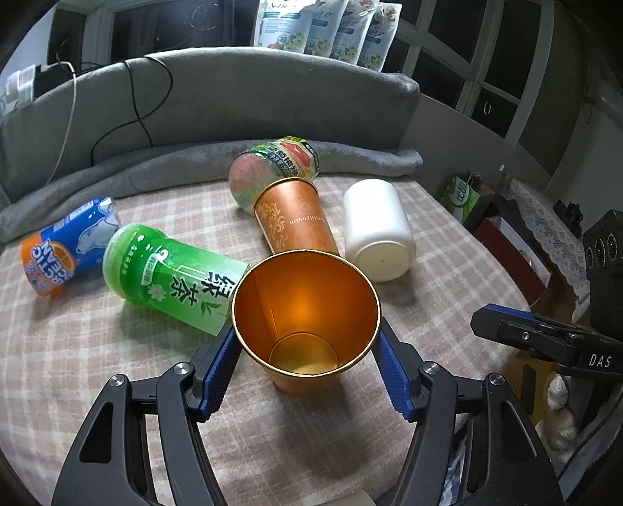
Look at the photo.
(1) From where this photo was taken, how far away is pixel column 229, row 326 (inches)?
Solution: Roughly 4.1 in.
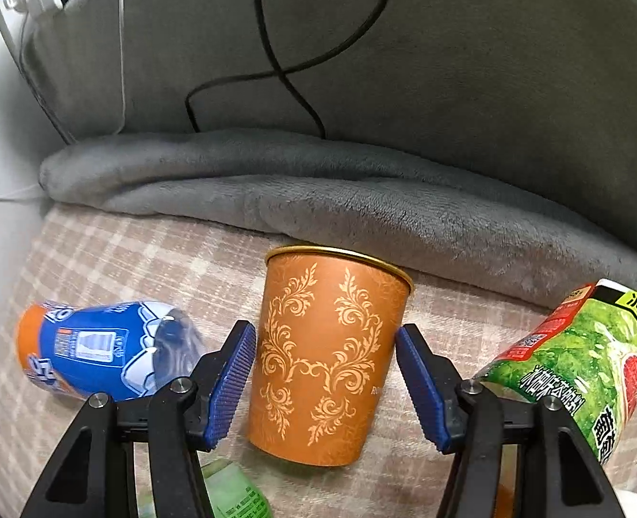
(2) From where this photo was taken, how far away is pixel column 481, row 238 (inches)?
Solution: Roughly 5.5 in.
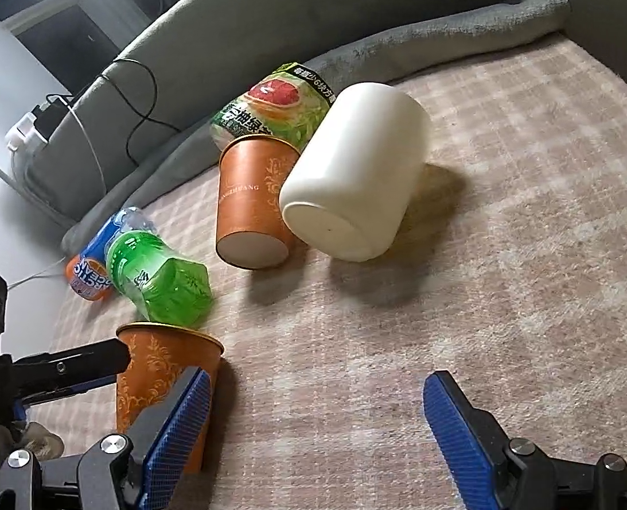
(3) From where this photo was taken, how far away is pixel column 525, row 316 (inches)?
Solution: Roughly 5.8 in.
